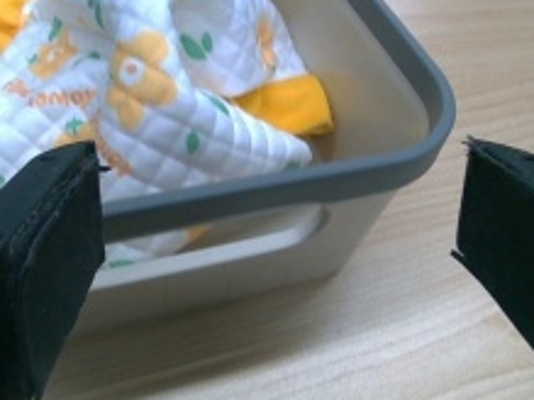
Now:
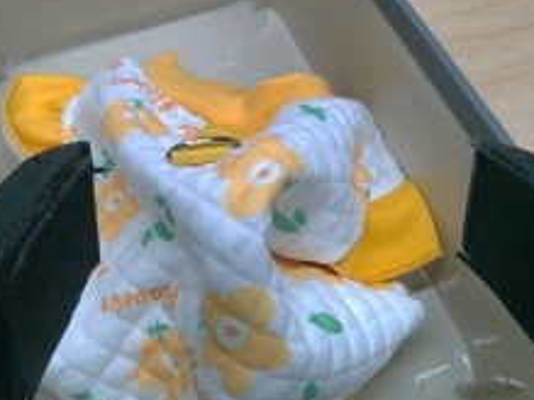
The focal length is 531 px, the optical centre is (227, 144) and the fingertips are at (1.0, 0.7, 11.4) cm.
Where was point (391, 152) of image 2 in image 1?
[299, 54]
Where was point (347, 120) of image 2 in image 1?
[259, 0]
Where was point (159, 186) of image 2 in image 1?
out of view
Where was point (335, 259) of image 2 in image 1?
[235, 94]
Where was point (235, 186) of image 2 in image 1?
out of view
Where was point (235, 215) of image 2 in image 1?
out of view
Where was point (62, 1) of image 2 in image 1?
out of view
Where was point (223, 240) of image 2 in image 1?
[136, 2]
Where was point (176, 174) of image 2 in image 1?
out of view
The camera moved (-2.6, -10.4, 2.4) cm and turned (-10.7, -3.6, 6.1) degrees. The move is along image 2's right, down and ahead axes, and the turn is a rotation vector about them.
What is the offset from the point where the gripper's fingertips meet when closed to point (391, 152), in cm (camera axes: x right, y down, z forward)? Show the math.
Match in image 1: (299, 54)
Lens distortion: small
With the camera's turn undone = (299, 54) rotated by (10.7, 3.6, -6.1) degrees = (322, -64)
Parallax in y = -64 - 152 = -216 px
Pixels from centre = -64 - 144 = -208 px
Depth = (focal length * move down - pixels from centre * move ahead) / parallax = (531 * (-10.4) - (-208) * 2.4) / (-216) = (-5522.4 - (-499.2)) / (-216) = -5023.2 / (-216) = 23.3 cm
Right of the camera = (x - centre x) * depth / focal length = (391 - 227) * 23.3 / 531 = 7.2 cm
Down from the camera = (y - centre y) * depth / focal length = (152 - 144) * 23.3 / 531 = 0.4 cm
Offset = (right, down, depth) - fingertips = (7.2, 0.4, 23.3) - (1.0, 0.7, 11.4) = (6.2, -0.3, 11.9) cm
Is that point where the fingertips would close? no
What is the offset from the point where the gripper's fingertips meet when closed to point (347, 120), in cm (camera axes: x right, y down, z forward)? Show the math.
Match in image 1: (259, 0)
Lens distortion: small
With the camera's turn undone = (259, 0) rotated by (10.7, 3.6, -6.1) degrees = (274, -119)
Parallax in y = -119 - 120 = -239 px
Pixels from centre = -119 - 144 = -263 px
Depth = (focal length * move down - pixels from centre * move ahead) / parallax = (531 * (-10.4) - (-263) * 2.4) / (-239) = (-5522.4 - (-631.2)) / (-239) = -4891.2 / (-239) = 20.5 cm
Right of the camera = (x - centre x) * depth / focal length = (347 - 227) * 20.5 / 531 = 4.6 cm
Down from the camera = (y - centre y) * depth / focal length = (120 - 144) * 20.5 / 531 = -0.9 cm
Offset = (right, down, depth) - fingertips = (4.6, -0.9, 20.5) - (1.0, 0.7, 11.4) = (3.6, -1.6, 9.1) cm
Is that point where the fingertips would close? no
